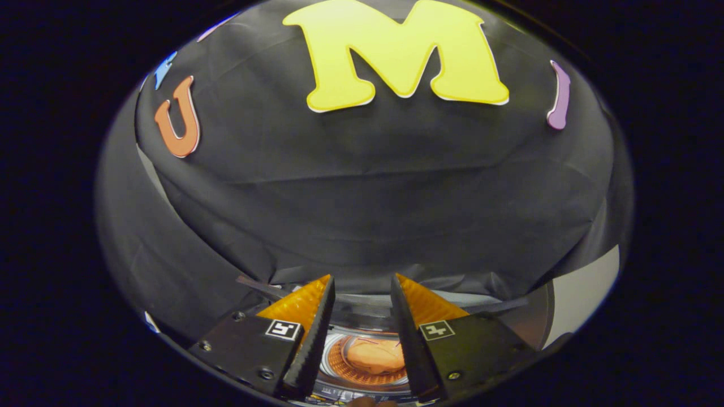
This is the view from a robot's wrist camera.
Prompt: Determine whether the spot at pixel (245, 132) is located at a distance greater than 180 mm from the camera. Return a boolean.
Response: True

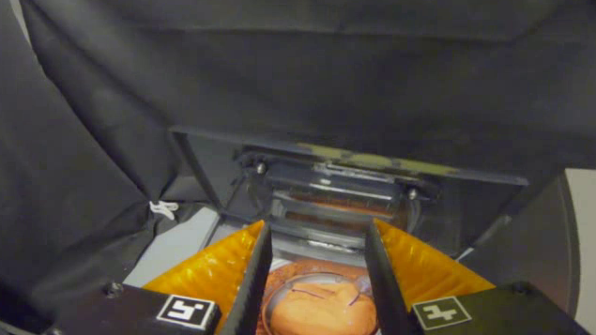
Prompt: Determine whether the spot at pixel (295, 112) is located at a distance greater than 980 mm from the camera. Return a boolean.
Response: False

